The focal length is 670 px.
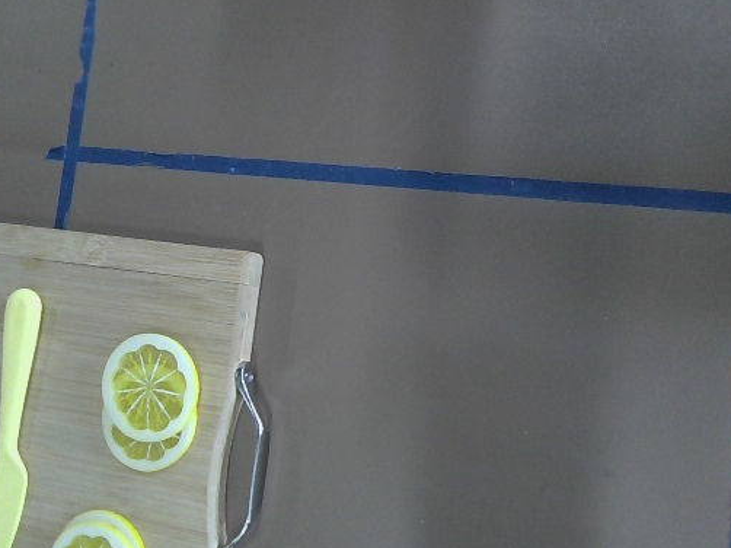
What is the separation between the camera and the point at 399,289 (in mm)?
362

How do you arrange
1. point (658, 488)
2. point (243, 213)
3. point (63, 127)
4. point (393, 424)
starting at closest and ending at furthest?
1. point (658, 488)
2. point (393, 424)
3. point (243, 213)
4. point (63, 127)

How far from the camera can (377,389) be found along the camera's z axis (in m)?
0.363

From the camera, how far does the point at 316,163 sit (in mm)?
381

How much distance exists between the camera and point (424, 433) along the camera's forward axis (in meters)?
0.354

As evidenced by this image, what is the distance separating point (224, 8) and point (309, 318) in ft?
0.630

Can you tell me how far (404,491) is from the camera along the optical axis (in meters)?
0.355

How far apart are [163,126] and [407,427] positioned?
0.753 feet

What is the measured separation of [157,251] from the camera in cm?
39.0

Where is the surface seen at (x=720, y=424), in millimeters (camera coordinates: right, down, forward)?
(168, 72, 311)

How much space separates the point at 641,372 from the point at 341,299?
16.0cm

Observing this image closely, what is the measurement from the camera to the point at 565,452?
33.2 centimetres

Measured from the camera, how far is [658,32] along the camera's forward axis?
32.9 centimetres

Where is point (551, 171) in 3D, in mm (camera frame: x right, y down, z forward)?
(96, -53, 342)

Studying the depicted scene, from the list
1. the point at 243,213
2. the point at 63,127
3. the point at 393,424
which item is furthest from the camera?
the point at 63,127

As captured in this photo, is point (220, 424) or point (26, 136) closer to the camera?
point (220, 424)

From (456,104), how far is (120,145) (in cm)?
20.8

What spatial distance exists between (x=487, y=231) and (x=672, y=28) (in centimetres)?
13.6

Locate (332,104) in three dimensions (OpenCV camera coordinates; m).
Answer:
(-0.018, -0.096, 0.380)

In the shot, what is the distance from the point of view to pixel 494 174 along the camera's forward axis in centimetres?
35.0

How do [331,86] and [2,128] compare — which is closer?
[331,86]

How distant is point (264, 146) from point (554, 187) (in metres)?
0.165

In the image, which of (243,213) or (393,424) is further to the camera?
(243,213)
